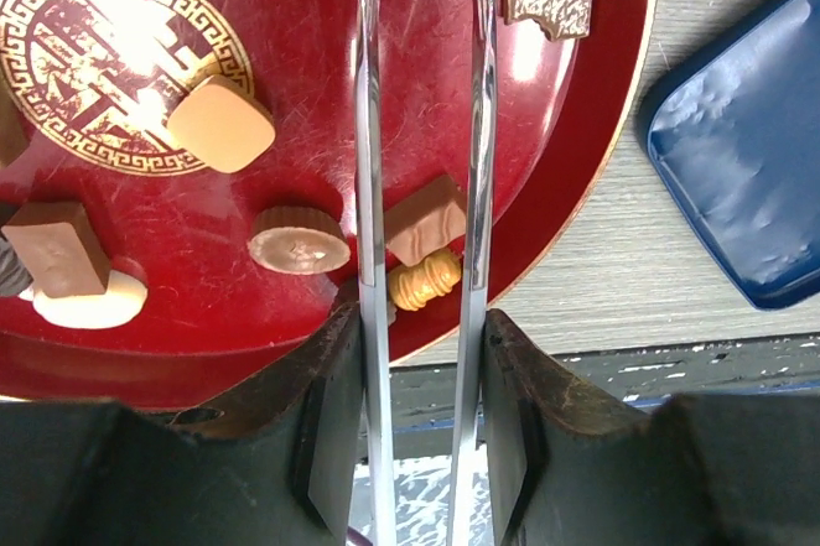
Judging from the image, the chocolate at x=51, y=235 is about 36 mm long.
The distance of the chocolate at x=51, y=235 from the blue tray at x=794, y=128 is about 282 mm.
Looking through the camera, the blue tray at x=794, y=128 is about 217 mm away.
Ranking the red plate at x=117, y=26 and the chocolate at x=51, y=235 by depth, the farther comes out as the chocolate.
